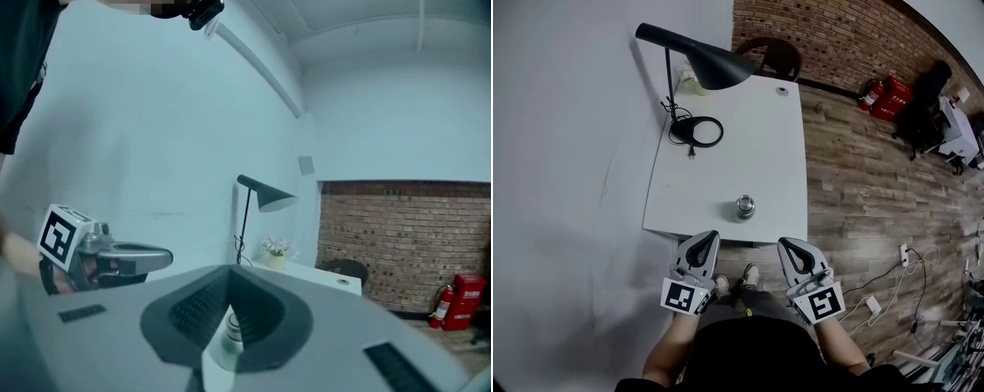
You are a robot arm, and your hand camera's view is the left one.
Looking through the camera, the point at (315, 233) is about 161.1 cm away.
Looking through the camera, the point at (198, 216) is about 55.1 cm away.
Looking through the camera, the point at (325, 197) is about 163.9 cm away.
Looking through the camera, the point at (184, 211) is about 50.0 cm away.
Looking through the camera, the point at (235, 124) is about 72.6 cm away.
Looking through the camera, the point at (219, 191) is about 64.4 cm away.
